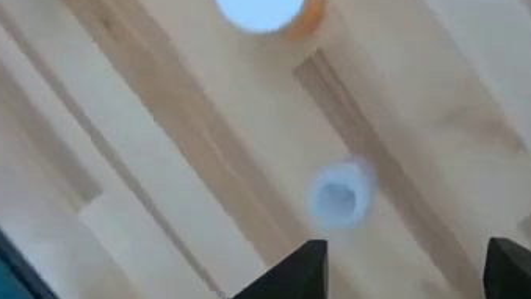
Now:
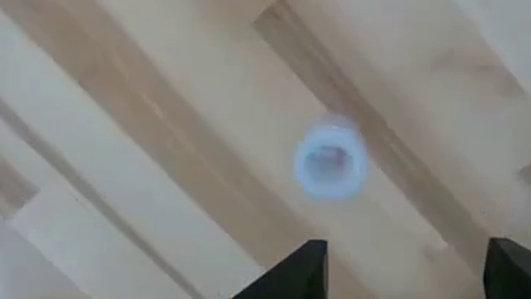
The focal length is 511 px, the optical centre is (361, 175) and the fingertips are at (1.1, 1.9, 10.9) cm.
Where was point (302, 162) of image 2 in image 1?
[316, 193]
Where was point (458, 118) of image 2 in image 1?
[465, 167]
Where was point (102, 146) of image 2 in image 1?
[158, 159]
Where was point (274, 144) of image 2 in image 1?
[299, 174]
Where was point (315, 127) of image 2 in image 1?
[335, 163]
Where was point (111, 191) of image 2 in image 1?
[161, 198]
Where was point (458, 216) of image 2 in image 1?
[458, 257]
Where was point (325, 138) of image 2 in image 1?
[337, 174]
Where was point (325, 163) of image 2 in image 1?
[337, 196]
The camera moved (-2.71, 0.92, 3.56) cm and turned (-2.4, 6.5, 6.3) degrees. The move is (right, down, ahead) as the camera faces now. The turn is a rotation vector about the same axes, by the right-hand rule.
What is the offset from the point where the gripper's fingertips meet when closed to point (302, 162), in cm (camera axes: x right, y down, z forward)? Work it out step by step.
In image 1: (316, 193)
Lens distortion: small
Without the rotation = (316, 193) rotated by (2.4, -6.5, -6.3) degrees = (258, 180)
Parallax in x = 258 − 302 = -44 px
Pixels from centre = 258 − 361 = -103 px
Depth = (focal length × move right − pixels from centre × move ahead) / parallax = (511 × (-2.71) − (-103) × 3.56) / (-44) = (-1384.81 − (-366.68)) / (-44) = -1018.13 / (-44) = 23.1 cm
Right of the camera = (x − centre x) × depth / focal length = (302 − 361) × 23.1 / 511 = -2.7 cm
Down from the camera = (y − centre y) × depth / focal length = (162 − 175) × 23.1 / 511 = -0.6 cm
Offset = (right, down, depth) − fingertips = (-2.7, -0.6, 23.1) − (1.1, 1.9, 10.9) = (-3.8, -2.5, 12.2) cm
Would closing now pinch that exact spot? no
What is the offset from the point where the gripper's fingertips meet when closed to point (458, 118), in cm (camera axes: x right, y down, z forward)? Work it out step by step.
In image 1: (465, 167)
Lens distortion: small
Without the rotation = (465, 167) rotated by (2.4, -6.5, -6.3) degrees = (403, 138)
Parallax in x = 403 − 458 = -55 px
Pixels from centre = 403 − 361 = 42 px
Depth = (focal length × move right − pixels from centre × move ahead) / parallax = (511 × (-2.71) − 42 × 3.56) / (-55) = (-1384.81 − 149.52) / (-55) = -1534.33 / (-55) = 27.9 cm
Right of the camera = (x − centre x) × depth / focal length = (458 − 361) × 27.9 / 511 = 5.3 cm
Down from the camera = (y − centre y) × depth / focal length = (118 − 175) × 27.9 / 511 = -3.1 cm
Offset = (right, down, depth) − fingertips = (5.3, -3.1, 27.9) − (1.1, 1.9, 10.9) = (4.2, -5.0, 17.0) cm
Would closing now pinch that exact spot? no
